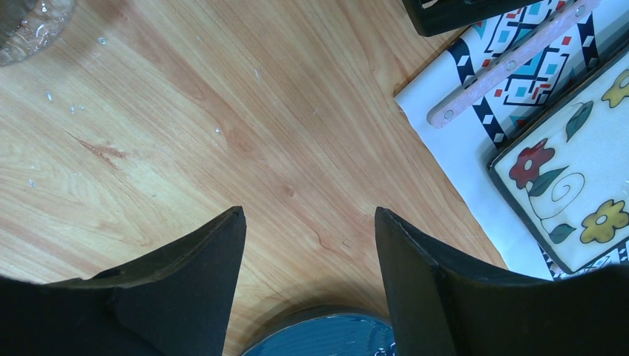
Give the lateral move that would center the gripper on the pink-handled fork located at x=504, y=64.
right by 125 mm
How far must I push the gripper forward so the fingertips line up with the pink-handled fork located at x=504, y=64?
97 mm
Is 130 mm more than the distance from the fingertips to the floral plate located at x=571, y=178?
no
